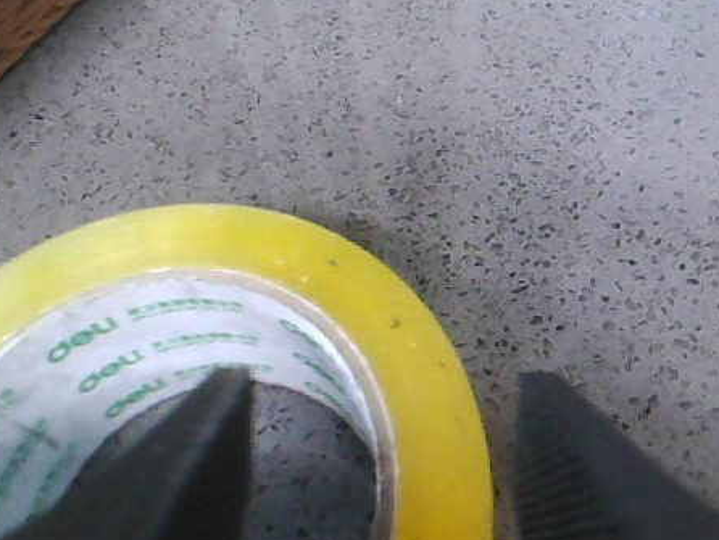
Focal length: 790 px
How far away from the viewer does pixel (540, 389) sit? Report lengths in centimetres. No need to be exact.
about 11 centimetres
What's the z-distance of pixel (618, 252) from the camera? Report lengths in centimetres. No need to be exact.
about 21 centimetres
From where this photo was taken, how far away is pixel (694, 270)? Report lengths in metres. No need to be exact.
about 0.20 metres
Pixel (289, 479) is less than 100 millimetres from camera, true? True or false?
false
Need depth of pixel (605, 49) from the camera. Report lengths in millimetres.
about 248 millimetres
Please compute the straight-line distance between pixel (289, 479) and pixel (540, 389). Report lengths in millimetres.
about 96 millimetres
